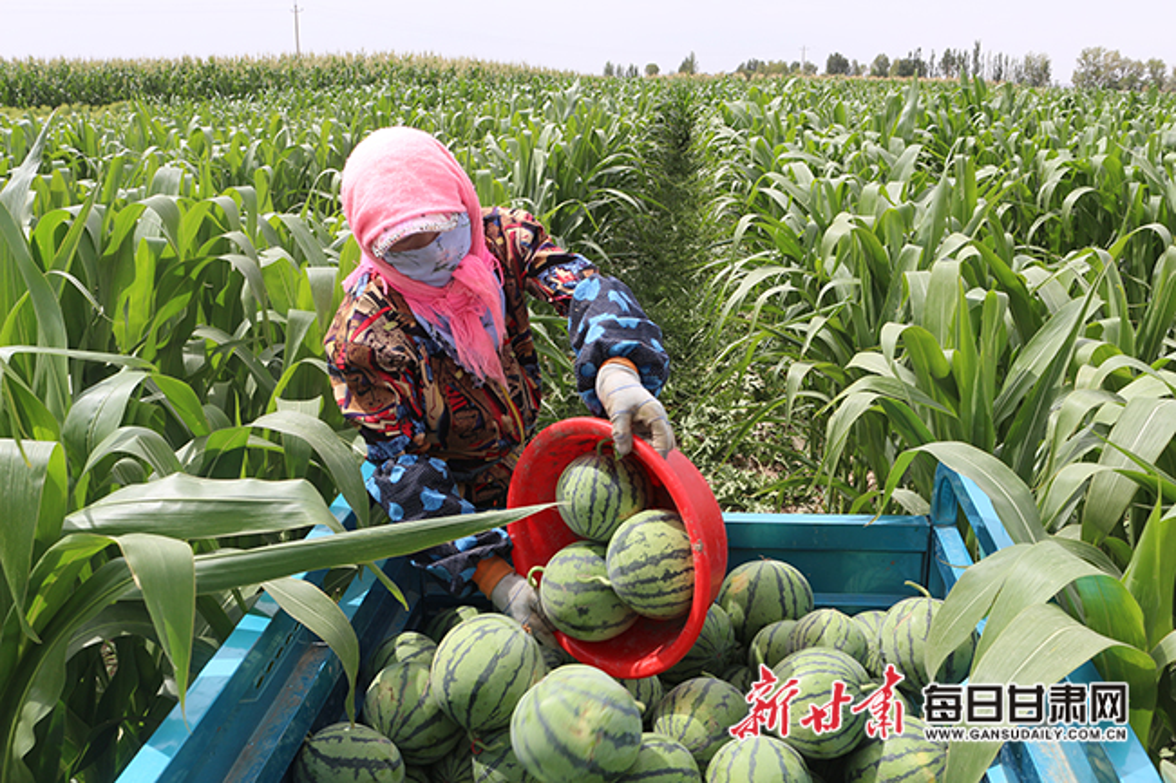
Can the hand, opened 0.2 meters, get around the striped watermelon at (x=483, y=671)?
Yes.

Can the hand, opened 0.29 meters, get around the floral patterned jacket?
No.

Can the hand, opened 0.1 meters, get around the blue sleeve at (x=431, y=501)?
No.

